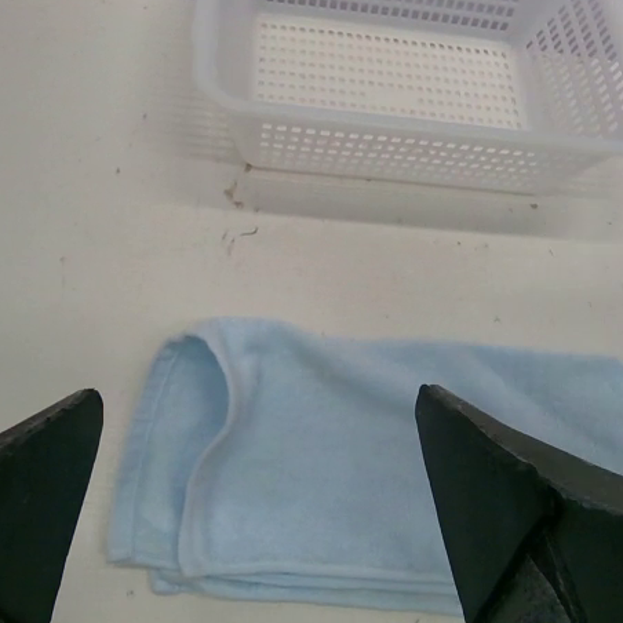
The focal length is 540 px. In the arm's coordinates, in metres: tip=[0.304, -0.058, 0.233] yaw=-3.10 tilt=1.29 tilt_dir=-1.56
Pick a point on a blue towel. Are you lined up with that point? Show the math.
Blue towel: at (273, 481)
Going straight down, the gripper lands at: (238, 490)
Offset right in the picture ~ 0.022 m
Offset up in the picture ~ 0.006 m
Picture right, in the arm's axes = (cos(yaw), sin(yaw)) = (cos(-3.10), sin(-3.10)) = (-0.999, -0.042)
Picture up, in the arm's axes = (-sin(yaw), cos(yaw)) = (0.042, -0.999)
Move = offset right * picture right + offset up * picture up = 0.022 * (-0.999, -0.042) + 0.006 * (0.042, -0.999) = (-0.022, -0.007) m
New position = tip + move = (0.304, -0.058) + (-0.022, -0.007) = (0.282, -0.065) m
Distance to move = sqrt((-0.022)**2 + (-0.007)**2) = 0.023 m
Lined up (within 0.02 m)? 0.023 >= 0.02, so no
